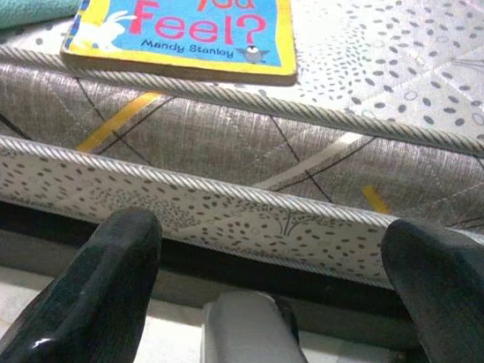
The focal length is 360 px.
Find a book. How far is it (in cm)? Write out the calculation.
Location: (214, 39)
Edge pixels: (64, 41), (293, 41)
Span in the image = 293 − 64 = 229 px
Physical span ≈ 17.5 cm
Distance = focal length × physical span ÷ span in the image = 360 × 17.5 ÷ 229 = 27.5 cm
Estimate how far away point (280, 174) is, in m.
0.277
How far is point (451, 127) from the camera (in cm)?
26.0
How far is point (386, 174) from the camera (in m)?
0.261
